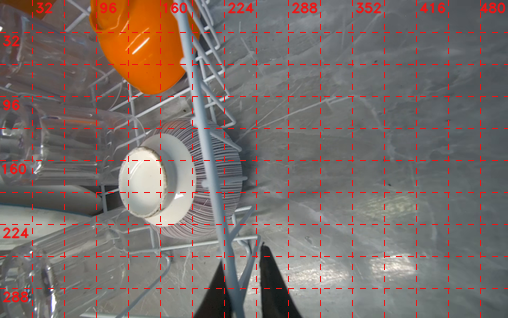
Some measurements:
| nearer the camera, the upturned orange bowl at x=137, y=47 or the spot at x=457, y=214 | The spot at x=457, y=214 |
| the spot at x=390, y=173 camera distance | 14.3 centimeters |
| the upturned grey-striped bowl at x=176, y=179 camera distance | 13.3 centimeters |
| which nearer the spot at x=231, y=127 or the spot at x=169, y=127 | The spot at x=169, y=127 |
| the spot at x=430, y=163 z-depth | 13.4 centimeters |
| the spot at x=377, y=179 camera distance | 14.7 centimeters |
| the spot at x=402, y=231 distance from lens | 14.0 centimeters |
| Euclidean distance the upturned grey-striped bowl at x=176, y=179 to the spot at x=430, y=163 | 19.2 centimeters |
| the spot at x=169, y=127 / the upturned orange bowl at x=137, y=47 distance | 7.8 centimeters |
